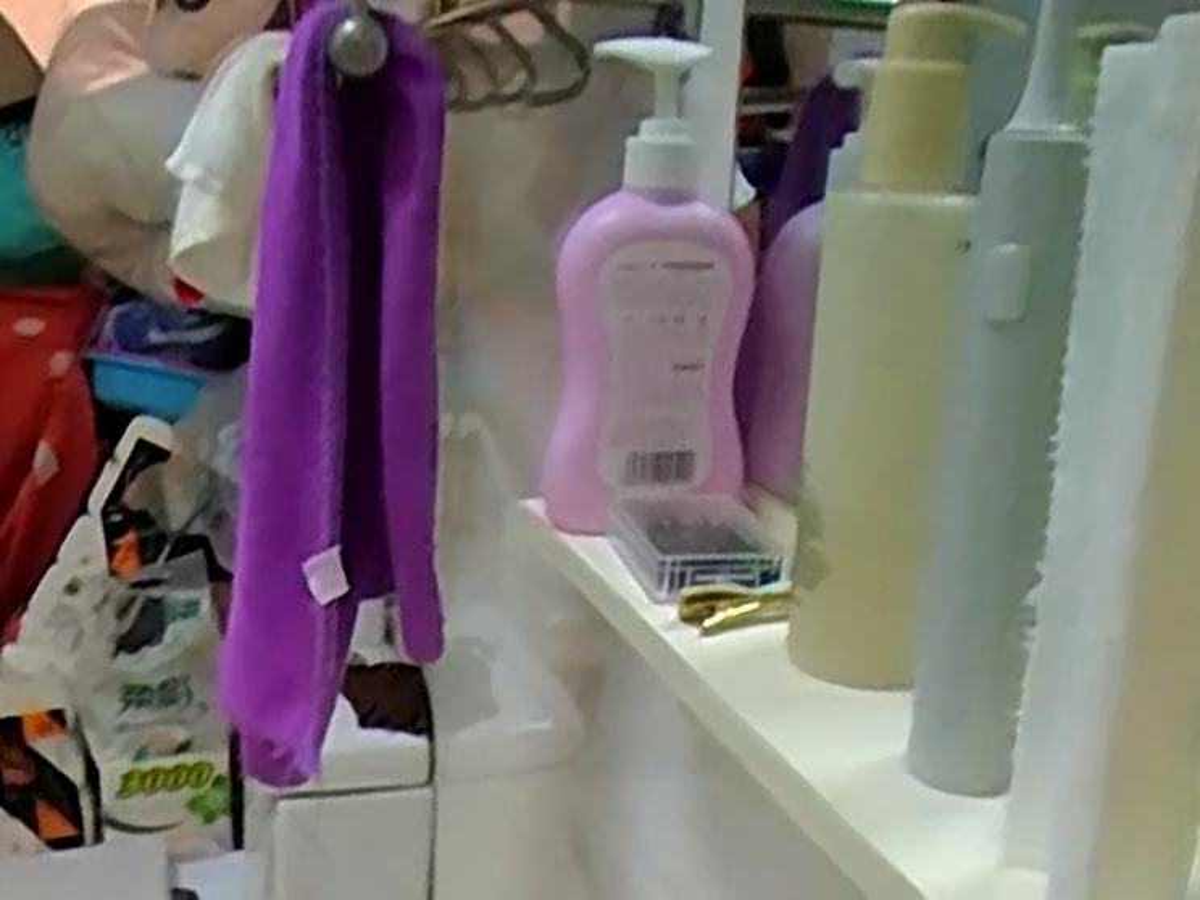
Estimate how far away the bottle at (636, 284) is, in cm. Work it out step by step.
Edges: (630, 37), (602, 534)
Actual size ≈ 20.2 cm
Size in pixels = √((630 − 602)² + (534 − 37)²) = 498 px
Focal length ≈ 1250 px
Depth = focal length × actual size ÷ size in pixels = 1250 × 20.2 ÷ 498 = 50.7 cm
